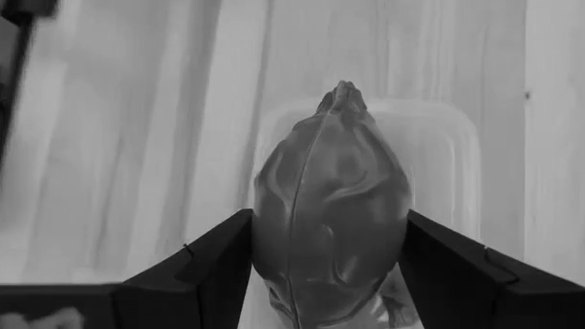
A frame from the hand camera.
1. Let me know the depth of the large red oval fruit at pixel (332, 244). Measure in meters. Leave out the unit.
0.079
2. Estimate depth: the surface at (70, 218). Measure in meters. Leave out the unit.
0.255
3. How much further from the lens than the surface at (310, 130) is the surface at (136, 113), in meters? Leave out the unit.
0.174
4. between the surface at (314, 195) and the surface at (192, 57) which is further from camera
surface at (192, 57)
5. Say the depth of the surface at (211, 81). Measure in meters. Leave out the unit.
0.253
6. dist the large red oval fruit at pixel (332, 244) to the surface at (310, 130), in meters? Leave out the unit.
0.031
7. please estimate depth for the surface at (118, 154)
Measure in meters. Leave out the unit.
0.257
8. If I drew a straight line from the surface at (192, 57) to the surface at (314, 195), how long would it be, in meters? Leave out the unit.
0.224
